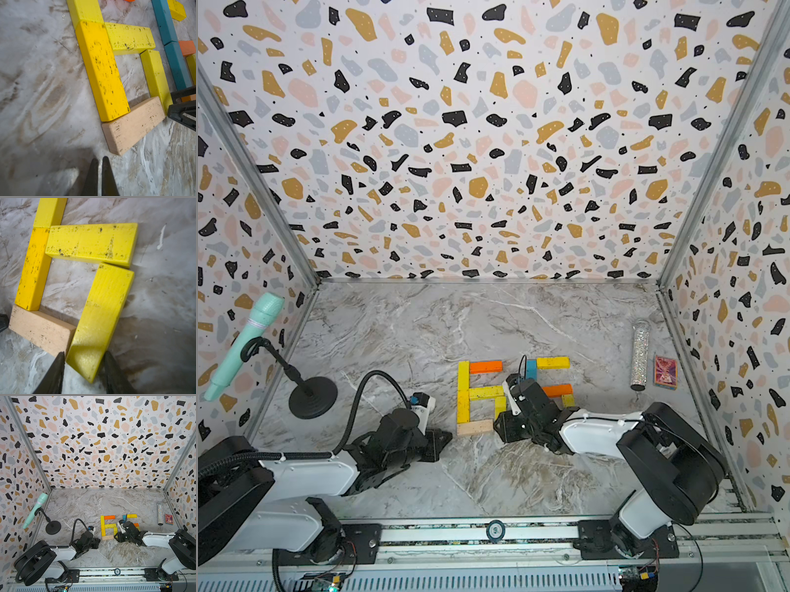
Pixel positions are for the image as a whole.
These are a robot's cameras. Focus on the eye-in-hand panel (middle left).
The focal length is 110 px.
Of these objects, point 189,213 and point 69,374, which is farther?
point 69,374

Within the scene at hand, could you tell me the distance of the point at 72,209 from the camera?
0.410ft

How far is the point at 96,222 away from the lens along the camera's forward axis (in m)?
0.114

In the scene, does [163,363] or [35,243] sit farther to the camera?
[35,243]

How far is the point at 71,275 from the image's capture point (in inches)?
4.66

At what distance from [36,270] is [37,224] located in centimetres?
5.2

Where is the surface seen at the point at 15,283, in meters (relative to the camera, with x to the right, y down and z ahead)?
(-0.121, -0.017, 0.148)

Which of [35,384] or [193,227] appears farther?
[35,384]

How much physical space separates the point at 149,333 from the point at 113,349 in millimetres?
33

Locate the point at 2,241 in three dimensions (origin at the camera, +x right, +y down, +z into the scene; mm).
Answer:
(-163, -86, 167)

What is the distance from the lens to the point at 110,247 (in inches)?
3.61

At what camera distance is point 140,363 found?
0.092 metres

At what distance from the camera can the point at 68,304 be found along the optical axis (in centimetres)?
11.7

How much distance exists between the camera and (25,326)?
11.6 centimetres

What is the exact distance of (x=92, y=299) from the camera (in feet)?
0.310

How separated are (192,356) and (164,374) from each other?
0.022 m

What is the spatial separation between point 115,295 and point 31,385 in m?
0.144
